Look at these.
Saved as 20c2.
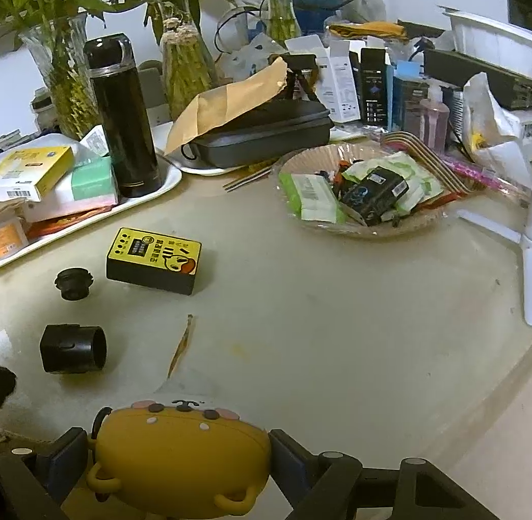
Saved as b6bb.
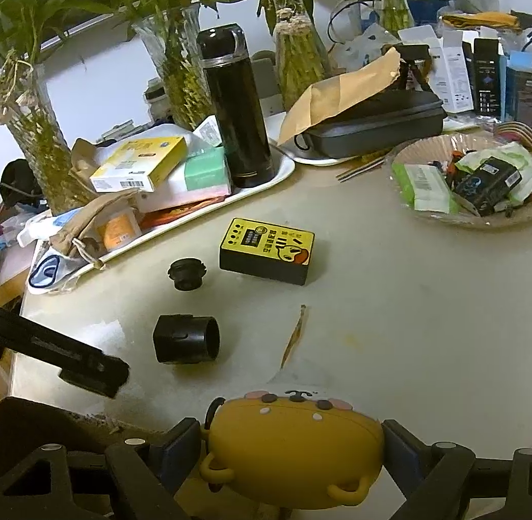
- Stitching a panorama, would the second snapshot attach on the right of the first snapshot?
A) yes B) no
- B) no
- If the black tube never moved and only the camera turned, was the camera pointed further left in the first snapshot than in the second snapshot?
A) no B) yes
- A) no
